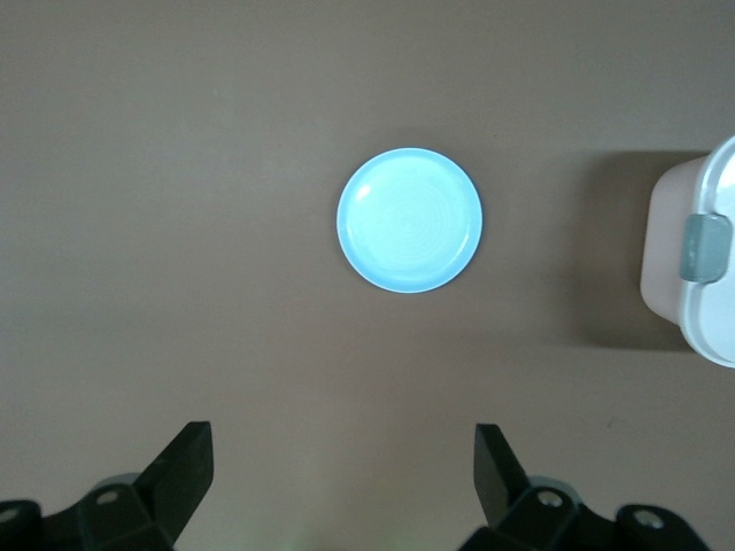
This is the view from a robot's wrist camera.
distance from camera to the spot at pixel (x=335, y=44) (centimetres) = 57
pixel of the white box = (x=695, y=269)
blue plate pixel = (x=410, y=222)
